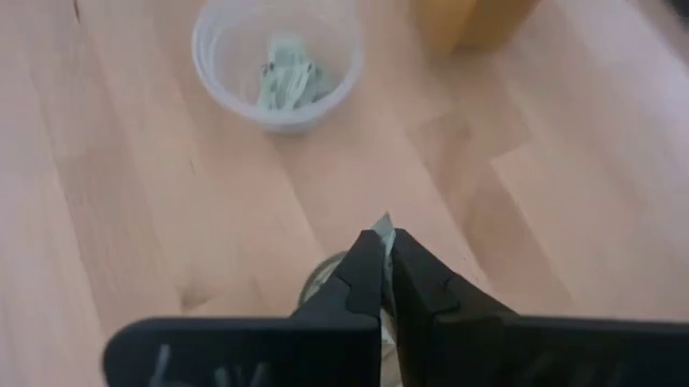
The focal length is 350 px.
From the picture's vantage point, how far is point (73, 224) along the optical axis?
0.221m

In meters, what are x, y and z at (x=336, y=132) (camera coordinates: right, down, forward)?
(-0.005, -0.044, 0.256)

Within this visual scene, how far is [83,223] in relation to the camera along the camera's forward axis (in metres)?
0.222

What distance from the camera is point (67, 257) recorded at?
215 mm

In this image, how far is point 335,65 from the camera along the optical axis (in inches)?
9.96

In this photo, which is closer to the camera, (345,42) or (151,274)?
(151,274)

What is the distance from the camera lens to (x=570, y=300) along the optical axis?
0.232m

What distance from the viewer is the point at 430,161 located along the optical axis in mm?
255

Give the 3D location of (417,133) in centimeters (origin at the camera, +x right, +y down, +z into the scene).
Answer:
(5.5, -4.4, 26.1)

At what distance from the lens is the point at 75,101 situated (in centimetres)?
24.8

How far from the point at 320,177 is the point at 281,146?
36 millimetres

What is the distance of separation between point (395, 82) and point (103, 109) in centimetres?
21.6

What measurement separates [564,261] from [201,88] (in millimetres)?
288

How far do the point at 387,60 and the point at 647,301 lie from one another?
25.3 centimetres

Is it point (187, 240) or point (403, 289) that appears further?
point (187, 240)

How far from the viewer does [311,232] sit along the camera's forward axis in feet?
0.762

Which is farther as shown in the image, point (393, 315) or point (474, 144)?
point (474, 144)
